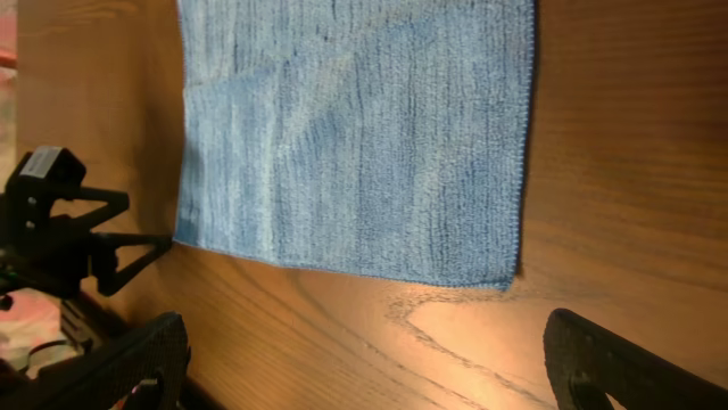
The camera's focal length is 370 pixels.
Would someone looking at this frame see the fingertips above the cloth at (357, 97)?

No

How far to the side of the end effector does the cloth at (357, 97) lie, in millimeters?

3 mm to the left

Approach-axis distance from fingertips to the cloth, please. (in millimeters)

About 173 mm

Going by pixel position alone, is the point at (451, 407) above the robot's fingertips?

No

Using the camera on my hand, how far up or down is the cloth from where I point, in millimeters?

35 mm up

